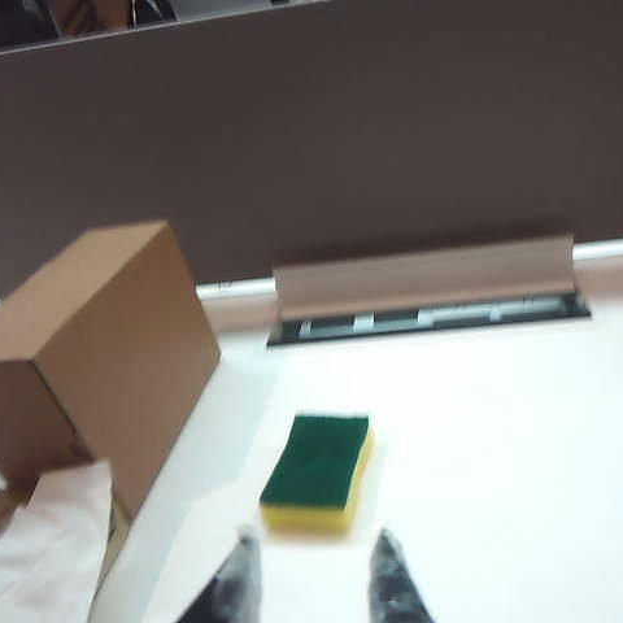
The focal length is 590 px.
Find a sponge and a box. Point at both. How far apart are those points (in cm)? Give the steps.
Sponge: at (318, 471), depth ≈ 47.4 cm
Box: at (88, 357), depth ≈ 45.6 cm
Difference in the image plane ≈ 19.8 cm
Depth difference = 47.4 − 45.6 = 1.8 cm
Distance = √(difference in the image plane² + depth difference²) = √(19.8² + 1.8²) = 19.9 cm
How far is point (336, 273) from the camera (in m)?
0.749
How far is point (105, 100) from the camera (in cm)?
67.5
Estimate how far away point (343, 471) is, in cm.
47.0
